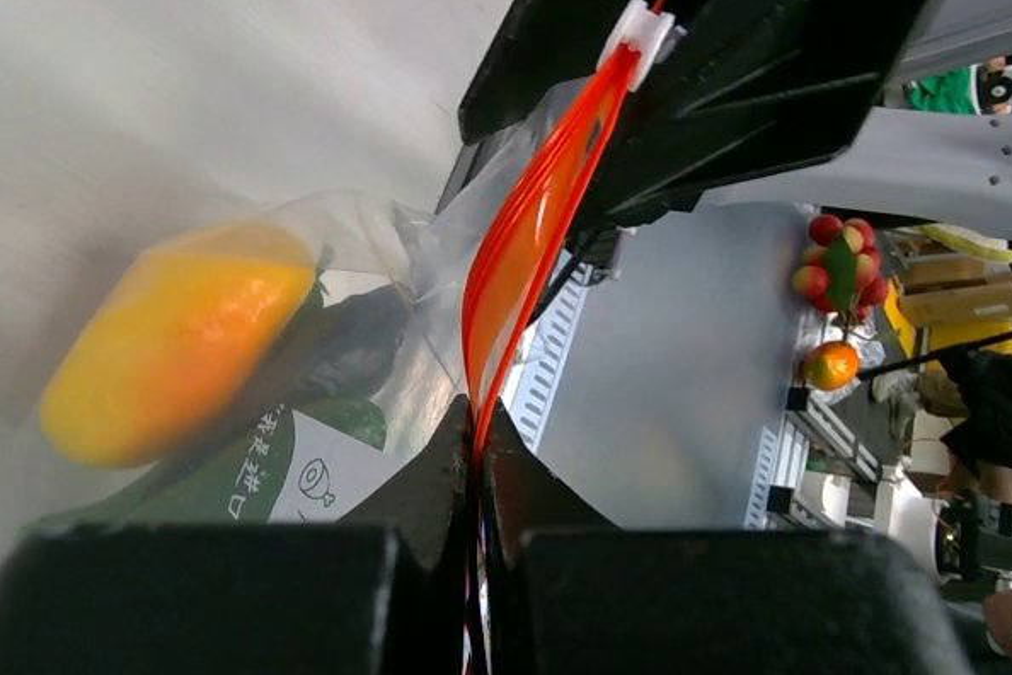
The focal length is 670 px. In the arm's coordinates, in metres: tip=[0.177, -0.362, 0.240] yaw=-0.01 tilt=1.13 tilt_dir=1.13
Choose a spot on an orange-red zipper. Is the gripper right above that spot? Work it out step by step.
Orange-red zipper: at (529, 237)
Going straight down, the gripper lands at: (166, 397)
Gap right in the image ≈ -0.004 m
Gap up in the image ≈ 0.034 m
Image right, in the arm's axes = (cos(yaw), sin(yaw)) = (cos(-0.01), sin(-0.01)) = (1.000, -0.010)
Image up, in the arm's axes = (-sin(yaw), cos(yaw)) = (0.010, 1.000)
Move = gap right × image right + gap up × image up = -0.004 × (1.000, -0.010) + 0.034 × (0.010, 1.000) = (-0.004, 0.034) m
New position = tip + move = (0.177, -0.362) + (-0.004, 0.034) = (0.173, -0.328) m
Distance to move = √((-0.004)² + 0.034²) = 0.034 m
Lined up (within 0.02 m)? 0.034 ≥ 0.02, so no
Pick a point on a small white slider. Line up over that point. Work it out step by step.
Small white slider: at (639, 33)
Going straight down, the gripper lands at: (166, 397)
Gap right in the image ≈ 0.015 m
Gap up in the image ≈ 0.078 m
Image right, in the arm's axes = (cos(yaw), sin(yaw)) = (cos(-0.01), sin(-0.01)) = (1.000, -0.010)
Image up, in the arm's axes = (-sin(yaw), cos(yaw)) = (0.010, 1.000)
Move = gap right × image right + gap up × image up = 0.015 × (1.000, -0.010) + 0.078 × (0.010, 1.000) = (0.016, 0.078) m
New position = tip + move = (0.177, -0.362) + (0.016, 0.078) = (0.193, -0.284) m
Distance to move = √(0.016² + 0.078²) = 0.080 m
Lined up already (within 0.02 m)? 0.080 ≥ 0.02, so no
